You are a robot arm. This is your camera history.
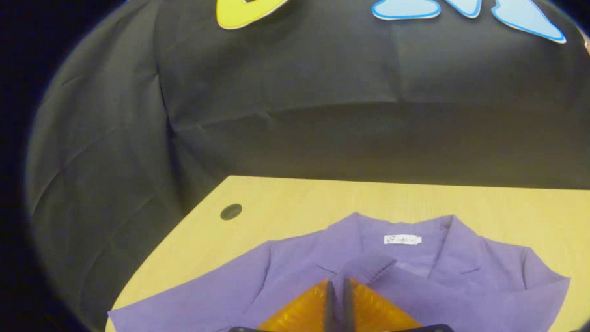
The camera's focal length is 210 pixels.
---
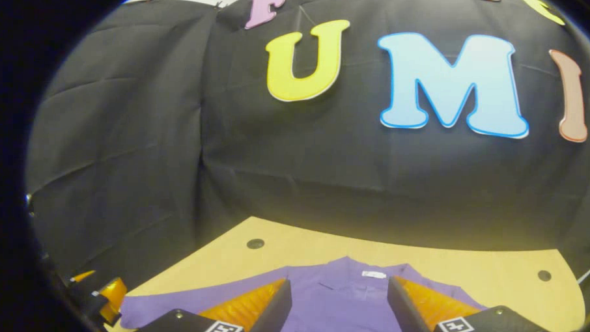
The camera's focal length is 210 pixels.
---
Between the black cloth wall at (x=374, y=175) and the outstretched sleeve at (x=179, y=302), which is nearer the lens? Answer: the outstretched sleeve
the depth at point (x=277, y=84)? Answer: 60.7 cm
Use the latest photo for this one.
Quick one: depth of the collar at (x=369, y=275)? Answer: 37.0 cm
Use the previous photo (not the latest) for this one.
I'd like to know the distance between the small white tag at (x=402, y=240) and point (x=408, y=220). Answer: 5.6 cm
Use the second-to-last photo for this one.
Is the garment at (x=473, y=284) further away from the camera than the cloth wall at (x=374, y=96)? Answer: no
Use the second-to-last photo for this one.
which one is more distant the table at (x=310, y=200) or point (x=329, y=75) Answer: the table at (x=310, y=200)
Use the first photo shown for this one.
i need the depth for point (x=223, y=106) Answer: 51.2 cm
